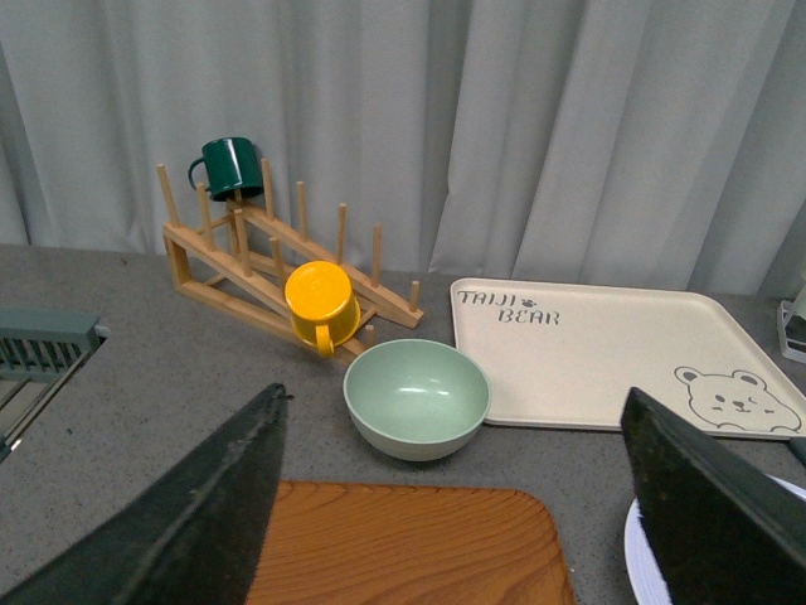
- Along the gripper's forward direction, how far do the fingertips have left to the wooden board at (350, 542) in cm? Digits only.
= 16.1
- Would a move to the left bring the gripper in line with the plate at (647, 582)? Reply YES or NO.
= NO.
- Shift needed to aim at the wooden board at (350, 542), excluding any forward motion in cm? Digits only. Count right and up as positive.
= (-4.9, -27.4)
- How much reach is still needed along the approach axis to get level with the plate at (647, 582) in cm? Digits only.
= 12.5
